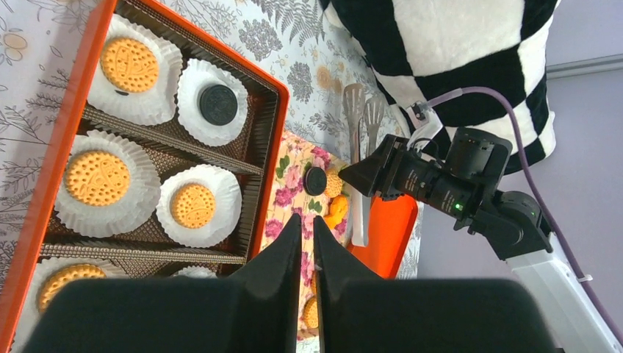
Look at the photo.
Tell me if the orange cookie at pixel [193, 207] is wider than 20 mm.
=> Yes
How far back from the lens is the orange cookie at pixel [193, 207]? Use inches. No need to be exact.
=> 13 in or so.
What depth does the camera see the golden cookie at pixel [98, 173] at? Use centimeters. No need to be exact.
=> Around 27 cm.
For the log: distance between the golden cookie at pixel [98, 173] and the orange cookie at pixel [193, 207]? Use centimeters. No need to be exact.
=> 10 cm or so.
